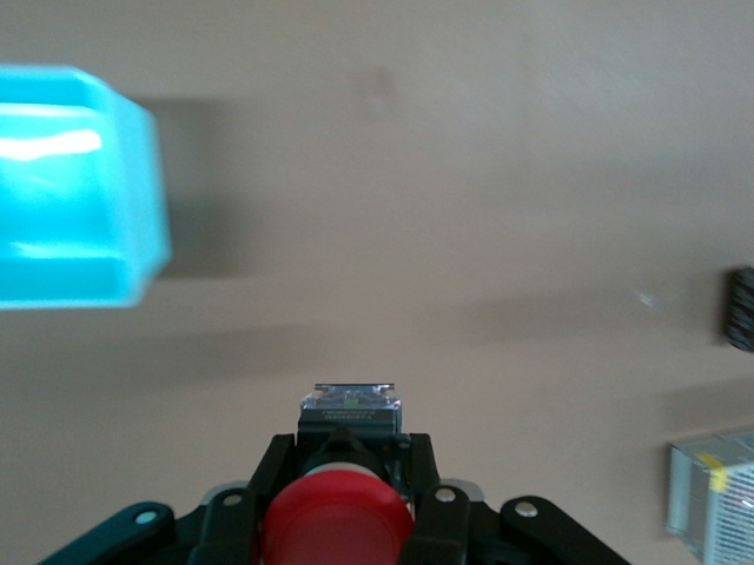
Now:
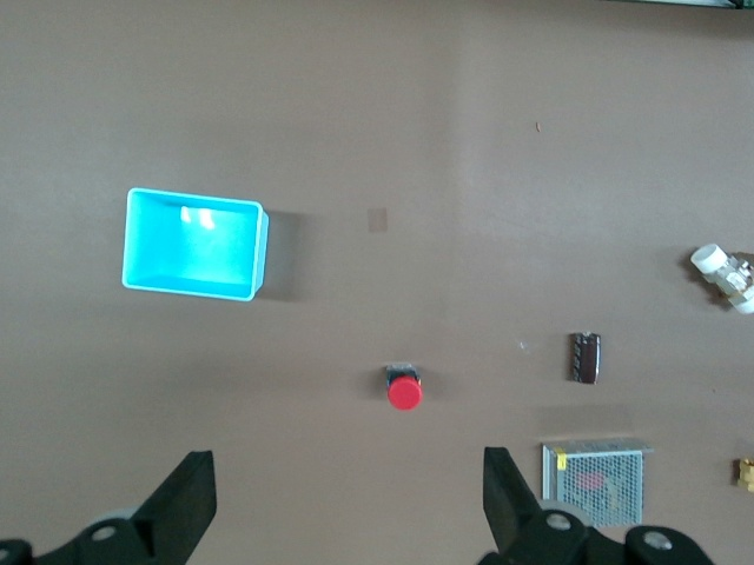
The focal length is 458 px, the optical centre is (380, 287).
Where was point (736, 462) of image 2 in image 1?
out of view
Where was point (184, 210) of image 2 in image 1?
out of view
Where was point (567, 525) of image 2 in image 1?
on the gripper
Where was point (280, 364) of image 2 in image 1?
[230, 387]
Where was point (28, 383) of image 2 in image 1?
out of view
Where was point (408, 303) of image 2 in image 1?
[446, 251]
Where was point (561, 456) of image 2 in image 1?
[718, 471]
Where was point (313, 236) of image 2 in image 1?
[249, 142]
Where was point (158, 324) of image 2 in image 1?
out of view
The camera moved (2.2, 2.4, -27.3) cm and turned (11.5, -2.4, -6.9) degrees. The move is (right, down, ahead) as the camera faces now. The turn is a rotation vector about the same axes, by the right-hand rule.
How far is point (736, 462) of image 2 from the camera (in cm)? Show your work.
Same point in image 1: out of view, so can't triangulate
Estimated depth ≈ 61.7 cm
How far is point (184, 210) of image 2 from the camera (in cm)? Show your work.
Same point in image 1: out of view, so can't triangulate
Estimated depth ≈ 55.6 cm
